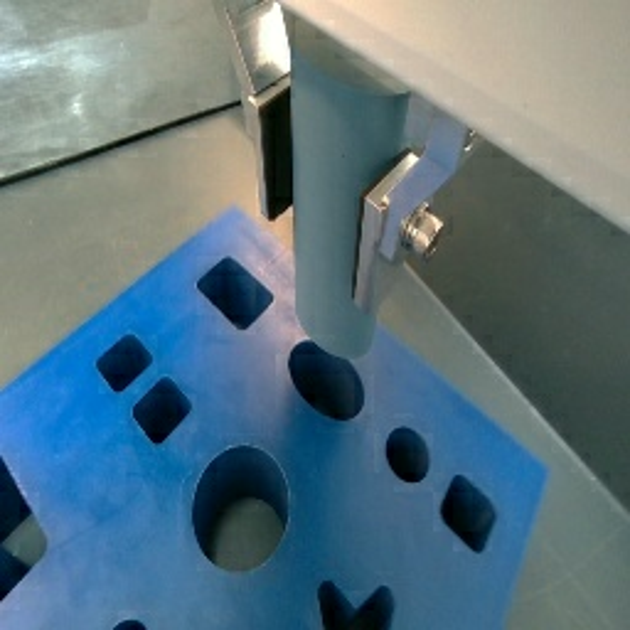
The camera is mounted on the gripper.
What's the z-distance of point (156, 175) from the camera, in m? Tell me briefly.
Point (156, 175) appears at a camera distance of 0.366 m.
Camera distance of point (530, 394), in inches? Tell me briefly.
Point (530, 394) sits 10.6 in from the camera.
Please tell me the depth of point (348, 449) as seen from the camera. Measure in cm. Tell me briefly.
In this image, the depth of point (348, 449) is roughly 18.9 cm.
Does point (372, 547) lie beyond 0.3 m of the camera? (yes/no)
no
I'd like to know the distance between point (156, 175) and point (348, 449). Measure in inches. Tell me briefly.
The segment joining point (156, 175) and point (348, 449) has a length of 11.2 in.
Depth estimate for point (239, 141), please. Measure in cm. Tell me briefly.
The camera sees point (239, 141) at a depth of 40.5 cm.
